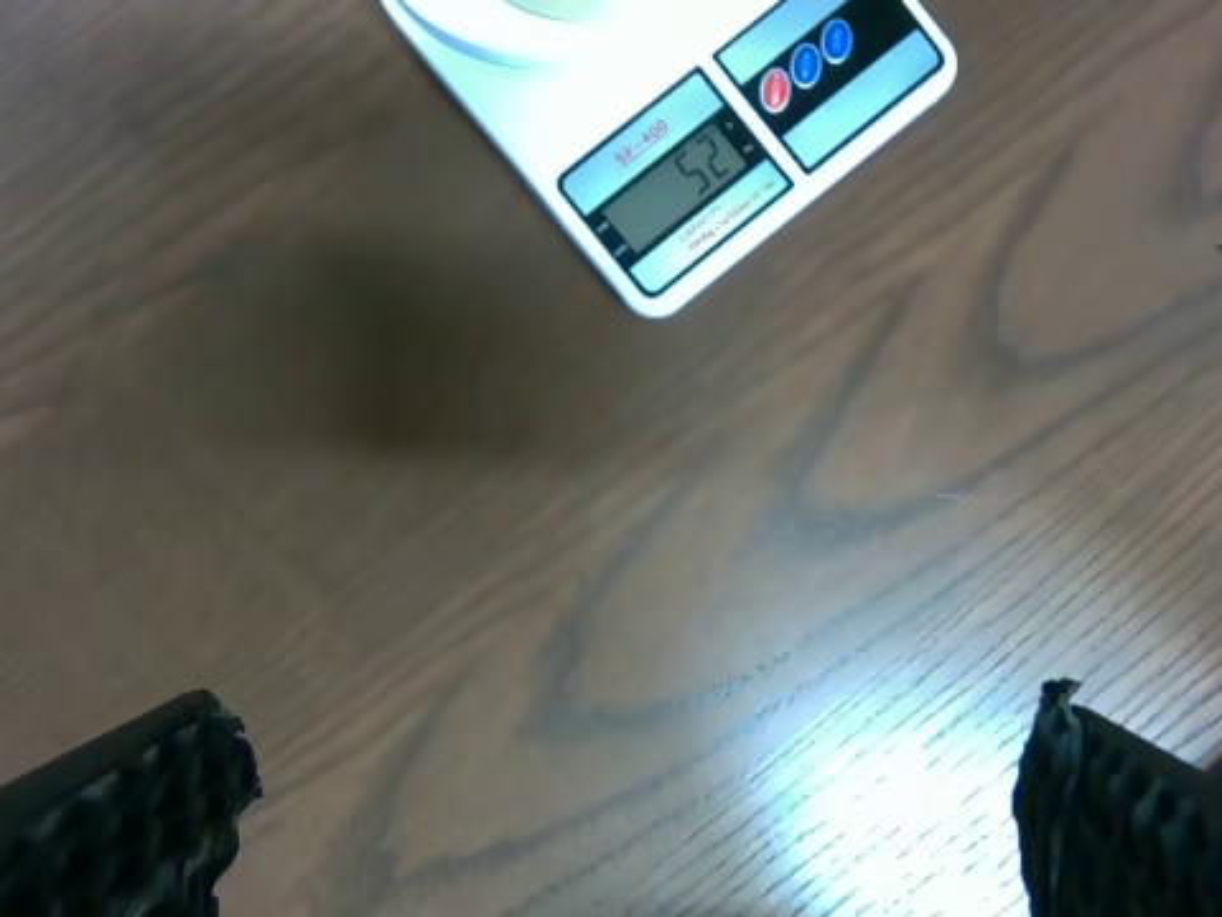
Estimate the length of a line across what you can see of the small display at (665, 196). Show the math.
Physical span ≈ 5.3 cm
Edge pixels: (619, 233), (732, 143)
Span in the image = √((732 − 619)² + (233 − 143)²) = 144 px
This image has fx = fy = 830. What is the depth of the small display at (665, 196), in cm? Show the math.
Depth = focal length × physical span / span in the image = 830 × 5.3 / 144 = 30.5 cm
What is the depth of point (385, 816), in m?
0.30
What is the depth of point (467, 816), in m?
0.30
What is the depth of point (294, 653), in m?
0.31
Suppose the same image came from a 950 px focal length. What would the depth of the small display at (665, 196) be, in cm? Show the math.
Depth = focal length × physical span / span in the image = 950 × 5.3 / 144 = 35.0 cm
